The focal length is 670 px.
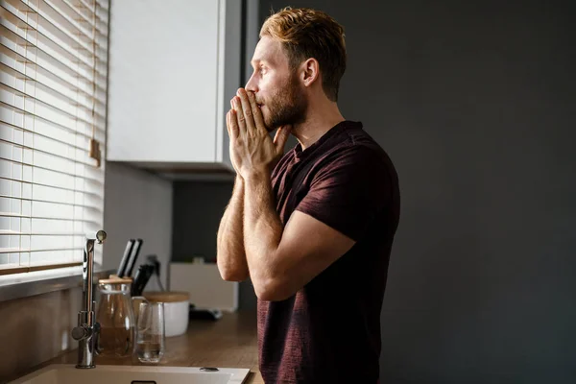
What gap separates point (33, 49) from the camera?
172 centimetres

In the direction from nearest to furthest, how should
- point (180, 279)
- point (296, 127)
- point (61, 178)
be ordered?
point (296, 127) → point (61, 178) → point (180, 279)

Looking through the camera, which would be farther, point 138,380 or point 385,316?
point 385,316

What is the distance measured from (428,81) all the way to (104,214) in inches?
77.7

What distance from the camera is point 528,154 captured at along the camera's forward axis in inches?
136

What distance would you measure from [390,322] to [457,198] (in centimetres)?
73

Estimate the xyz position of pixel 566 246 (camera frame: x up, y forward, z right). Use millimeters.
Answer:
(-279, 3426, 1435)

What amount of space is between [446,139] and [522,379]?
128 centimetres

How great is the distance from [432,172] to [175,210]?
1326 mm

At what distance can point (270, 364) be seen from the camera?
132 cm

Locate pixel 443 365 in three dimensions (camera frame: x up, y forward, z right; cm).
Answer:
(-88, 339, 79)

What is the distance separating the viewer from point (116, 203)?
7.52ft

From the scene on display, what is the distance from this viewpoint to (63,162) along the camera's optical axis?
78.8 inches

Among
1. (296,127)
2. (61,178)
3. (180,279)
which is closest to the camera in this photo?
(296,127)

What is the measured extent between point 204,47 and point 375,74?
5.00 feet

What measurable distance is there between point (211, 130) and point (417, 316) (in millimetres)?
1771

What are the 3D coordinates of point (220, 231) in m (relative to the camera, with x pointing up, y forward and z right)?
(-0.09, 1.54, -0.16)

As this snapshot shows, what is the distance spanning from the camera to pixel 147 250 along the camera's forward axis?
2721 mm

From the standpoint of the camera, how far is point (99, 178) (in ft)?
7.06

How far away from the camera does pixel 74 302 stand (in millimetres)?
1928

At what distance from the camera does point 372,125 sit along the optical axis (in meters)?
3.48

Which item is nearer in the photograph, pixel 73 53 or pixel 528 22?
pixel 73 53

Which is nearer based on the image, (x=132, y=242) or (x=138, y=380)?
(x=138, y=380)
